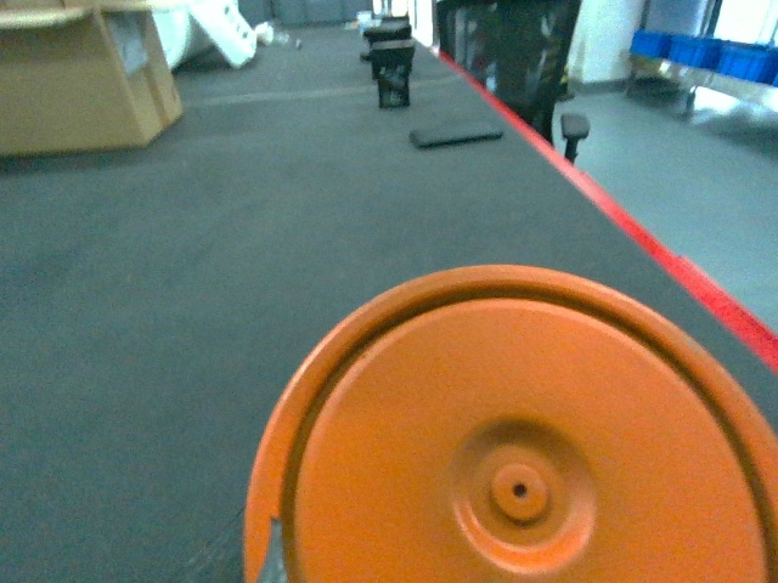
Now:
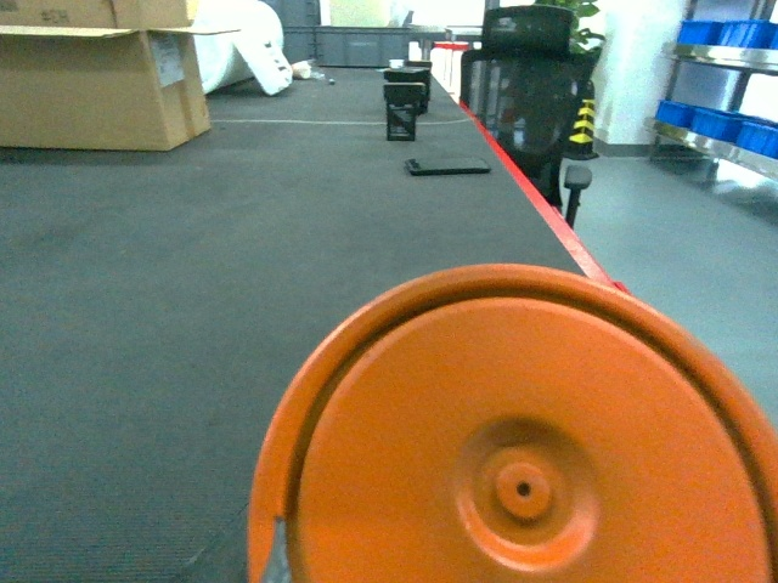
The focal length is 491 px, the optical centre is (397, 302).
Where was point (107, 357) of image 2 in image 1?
[149, 420]
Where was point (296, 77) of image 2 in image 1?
[260, 42]
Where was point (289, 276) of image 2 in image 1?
[326, 289]
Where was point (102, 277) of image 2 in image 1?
[114, 314]
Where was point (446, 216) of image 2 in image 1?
[473, 195]
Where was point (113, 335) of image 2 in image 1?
[148, 390]
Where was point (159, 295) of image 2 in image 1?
[187, 331]
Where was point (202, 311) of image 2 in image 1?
[241, 346]
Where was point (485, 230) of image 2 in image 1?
[520, 207]
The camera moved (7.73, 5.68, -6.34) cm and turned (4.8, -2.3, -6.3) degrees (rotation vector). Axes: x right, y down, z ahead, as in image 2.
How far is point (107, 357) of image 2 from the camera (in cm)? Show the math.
Same point in image 1: (149, 420)
Lens distortion: small
Without the rotation = (149, 420) rotated by (-4.8, 2.3, 6.3) degrees = (155, 434)
Parallax in y = 434 − 357 = 77 px
Pixels from centre = 434 − 302 = 132 px
Depth = (focal length × move down − pixels from centre × move ahead) / parallax = (491 × 5.68 − 132 × (-6.34)) / 77 = (2788.88 − (-836.88)) / 77 = 3625.76 / 77 = 47.1 cm
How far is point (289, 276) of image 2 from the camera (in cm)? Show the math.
Same point in image 1: (326, 289)
Lens distortion: small
Without the rotation = (326, 289) rotated by (-4.8, 2.3, 6.3) degrees = (346, 323)
Parallax in x = 346 − 289 = 57 px
Pixels from centre = 346 − 397 = -51 px
Depth = (focal length × move right − pixels from centre × move ahead) / parallax = (491 × 7.73 − (-51) × (-6.34)) / 57 = (3795.43 − 323.34) / 57 = 3472.09 / 57 = 60.9 cm
